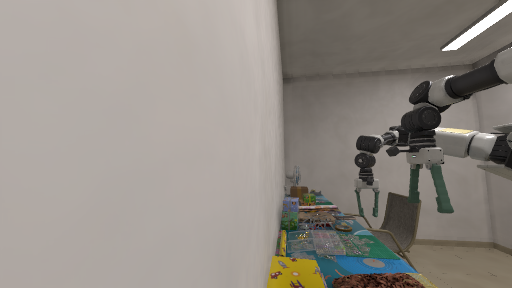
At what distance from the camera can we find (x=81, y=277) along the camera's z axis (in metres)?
0.073

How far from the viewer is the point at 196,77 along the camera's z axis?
0.170m

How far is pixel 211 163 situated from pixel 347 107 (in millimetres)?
3436

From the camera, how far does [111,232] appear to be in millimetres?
86

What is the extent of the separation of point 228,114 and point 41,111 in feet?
0.657

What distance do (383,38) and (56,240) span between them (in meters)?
3.049

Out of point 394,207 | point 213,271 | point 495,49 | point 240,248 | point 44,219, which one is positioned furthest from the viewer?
point 495,49

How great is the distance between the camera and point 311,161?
127.69 inches

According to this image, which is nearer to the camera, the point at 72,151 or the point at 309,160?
the point at 72,151

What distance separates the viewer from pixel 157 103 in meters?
0.118

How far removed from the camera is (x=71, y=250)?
0.229ft

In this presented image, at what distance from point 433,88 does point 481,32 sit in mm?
2852

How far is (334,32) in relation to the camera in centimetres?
225.5

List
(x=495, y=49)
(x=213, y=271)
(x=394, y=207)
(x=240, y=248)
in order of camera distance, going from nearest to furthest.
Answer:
(x=213, y=271) → (x=240, y=248) → (x=394, y=207) → (x=495, y=49)

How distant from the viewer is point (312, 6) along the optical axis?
1.878 metres

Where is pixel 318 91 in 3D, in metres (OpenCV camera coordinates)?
(1.020, -0.857, 3.331)

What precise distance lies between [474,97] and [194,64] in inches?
169.65

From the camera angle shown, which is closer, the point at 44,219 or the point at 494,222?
the point at 44,219

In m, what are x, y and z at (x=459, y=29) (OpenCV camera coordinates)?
(2.219, -1.249, 2.226)

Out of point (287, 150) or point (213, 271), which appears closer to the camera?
point (213, 271)

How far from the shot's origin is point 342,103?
3252 mm

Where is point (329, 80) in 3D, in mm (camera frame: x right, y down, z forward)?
(1195, -1033, 3319)

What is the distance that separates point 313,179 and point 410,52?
2156 millimetres
